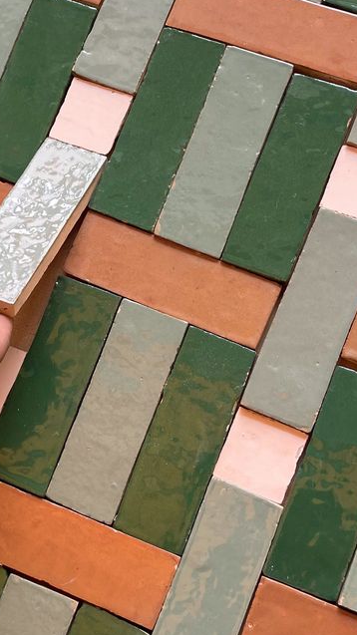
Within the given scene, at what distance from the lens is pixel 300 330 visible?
94cm

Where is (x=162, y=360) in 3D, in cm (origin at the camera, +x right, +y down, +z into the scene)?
(-2, 4, 95)

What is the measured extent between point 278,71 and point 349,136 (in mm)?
94

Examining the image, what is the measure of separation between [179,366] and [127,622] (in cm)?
24

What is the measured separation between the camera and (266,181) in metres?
0.96

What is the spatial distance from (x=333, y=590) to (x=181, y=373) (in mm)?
238

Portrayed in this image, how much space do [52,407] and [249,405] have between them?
19 centimetres

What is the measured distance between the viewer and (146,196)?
3.19ft

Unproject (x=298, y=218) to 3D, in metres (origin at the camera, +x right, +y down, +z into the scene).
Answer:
(0.11, -0.10, 0.96)

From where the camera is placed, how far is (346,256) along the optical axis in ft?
3.11

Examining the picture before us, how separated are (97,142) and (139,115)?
50mm

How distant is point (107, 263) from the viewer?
966 mm

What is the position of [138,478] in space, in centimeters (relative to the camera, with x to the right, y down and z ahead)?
(-4, 15, 93)

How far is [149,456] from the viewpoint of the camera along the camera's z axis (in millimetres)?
938

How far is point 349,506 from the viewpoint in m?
0.92

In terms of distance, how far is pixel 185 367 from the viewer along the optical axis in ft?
3.11

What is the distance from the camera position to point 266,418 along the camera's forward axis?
36.8 inches

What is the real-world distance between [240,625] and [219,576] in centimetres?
5
